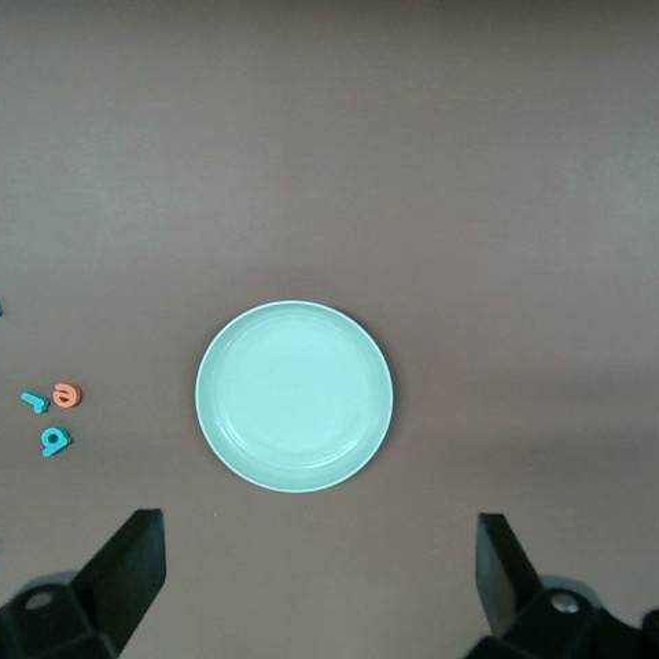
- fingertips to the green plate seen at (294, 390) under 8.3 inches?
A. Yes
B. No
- B
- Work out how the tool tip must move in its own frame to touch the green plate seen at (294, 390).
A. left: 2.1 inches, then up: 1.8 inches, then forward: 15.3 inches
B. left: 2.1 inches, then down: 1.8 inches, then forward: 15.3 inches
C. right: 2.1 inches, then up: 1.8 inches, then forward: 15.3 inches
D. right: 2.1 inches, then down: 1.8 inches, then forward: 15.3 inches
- B
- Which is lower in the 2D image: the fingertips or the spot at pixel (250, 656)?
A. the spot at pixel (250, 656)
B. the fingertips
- A
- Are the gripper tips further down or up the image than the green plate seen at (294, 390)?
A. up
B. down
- B
